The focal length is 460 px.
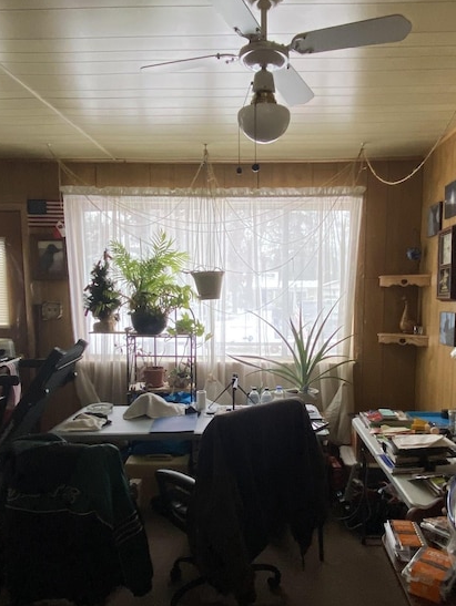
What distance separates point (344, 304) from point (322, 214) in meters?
0.71

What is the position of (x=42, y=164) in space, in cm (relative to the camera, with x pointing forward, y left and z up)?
(383, 144, 106)

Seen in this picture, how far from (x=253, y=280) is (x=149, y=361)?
1.07 m

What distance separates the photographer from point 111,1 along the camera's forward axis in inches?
68.8

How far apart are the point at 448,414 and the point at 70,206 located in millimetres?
3116

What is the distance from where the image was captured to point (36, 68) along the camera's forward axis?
2.30 meters

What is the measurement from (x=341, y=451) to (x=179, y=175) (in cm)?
244

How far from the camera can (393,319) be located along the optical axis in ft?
11.5

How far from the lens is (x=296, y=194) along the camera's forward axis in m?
3.58

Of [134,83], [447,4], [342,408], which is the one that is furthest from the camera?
[342,408]

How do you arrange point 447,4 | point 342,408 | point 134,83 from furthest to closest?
1. point 342,408
2. point 134,83
3. point 447,4

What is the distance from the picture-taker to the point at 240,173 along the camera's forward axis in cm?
351

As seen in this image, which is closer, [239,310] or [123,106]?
[123,106]

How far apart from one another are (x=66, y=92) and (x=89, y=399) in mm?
2193

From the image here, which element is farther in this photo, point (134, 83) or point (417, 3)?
point (134, 83)

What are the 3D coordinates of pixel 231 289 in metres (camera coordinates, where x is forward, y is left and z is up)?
(3.63, -0.03, 0.09)

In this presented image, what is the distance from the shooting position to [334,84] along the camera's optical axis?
2356mm

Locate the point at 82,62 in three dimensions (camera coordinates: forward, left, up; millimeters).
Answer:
(2217, 638, 1056)

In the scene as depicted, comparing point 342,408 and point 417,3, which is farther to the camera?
point 342,408

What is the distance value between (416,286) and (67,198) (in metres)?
2.79

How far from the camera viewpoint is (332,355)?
3562mm

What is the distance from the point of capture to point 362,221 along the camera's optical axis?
3517 mm

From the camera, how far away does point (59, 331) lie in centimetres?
381
